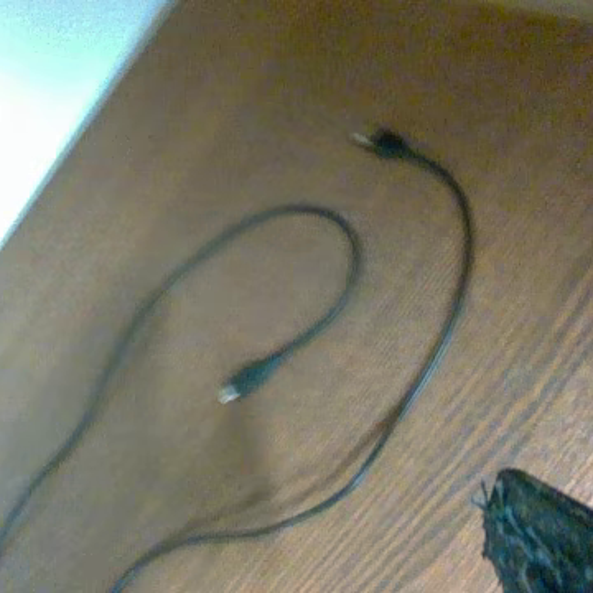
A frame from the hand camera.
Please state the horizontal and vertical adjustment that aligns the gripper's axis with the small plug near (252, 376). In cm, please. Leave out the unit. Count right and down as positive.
[0.9, 10.3]
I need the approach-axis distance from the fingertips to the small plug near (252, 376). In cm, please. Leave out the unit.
19.5
